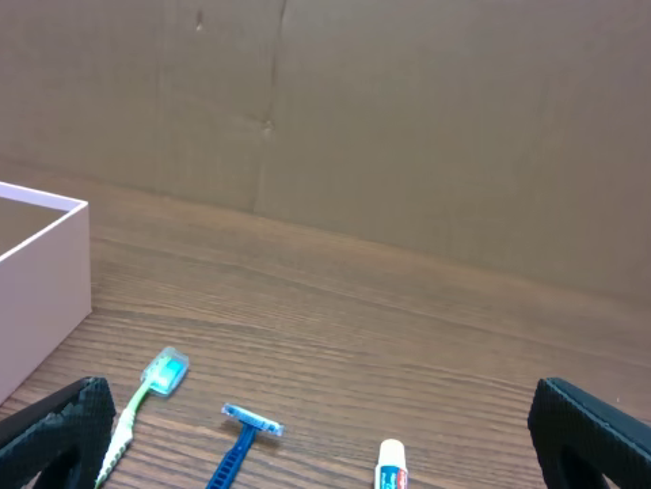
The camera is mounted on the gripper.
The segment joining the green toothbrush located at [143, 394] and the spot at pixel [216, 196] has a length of 37.2 cm.
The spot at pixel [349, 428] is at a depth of 32.7 cm.
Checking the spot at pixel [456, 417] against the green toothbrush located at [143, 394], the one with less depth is the green toothbrush located at [143, 394].
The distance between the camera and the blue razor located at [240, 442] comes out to 28.8 cm.
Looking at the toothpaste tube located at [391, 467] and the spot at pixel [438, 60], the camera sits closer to the toothpaste tube located at [391, 467].
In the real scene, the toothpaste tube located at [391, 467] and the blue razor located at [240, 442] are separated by 9.9 cm, point to point.
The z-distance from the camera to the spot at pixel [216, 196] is 63.0 cm.
